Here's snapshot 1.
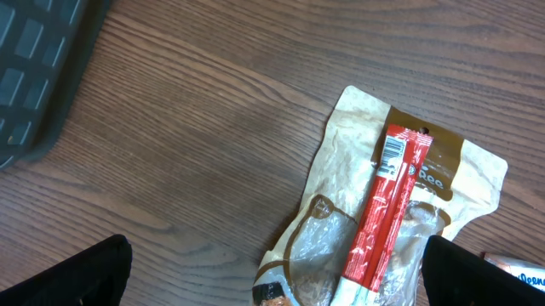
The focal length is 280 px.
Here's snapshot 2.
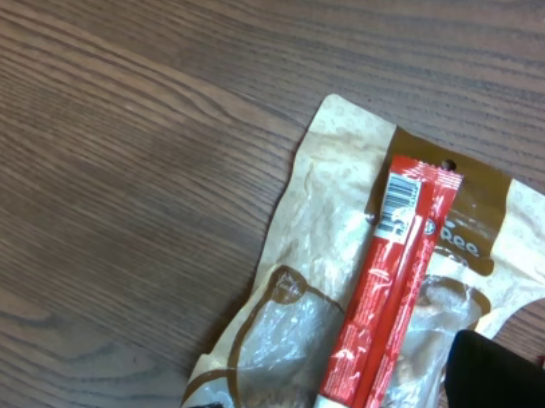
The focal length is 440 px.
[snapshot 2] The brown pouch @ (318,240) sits nine inches from the camera.
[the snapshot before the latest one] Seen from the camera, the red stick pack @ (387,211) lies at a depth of eight inches.
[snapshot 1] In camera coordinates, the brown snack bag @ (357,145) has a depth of nine inches.
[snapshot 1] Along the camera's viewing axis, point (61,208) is eleven inches out.
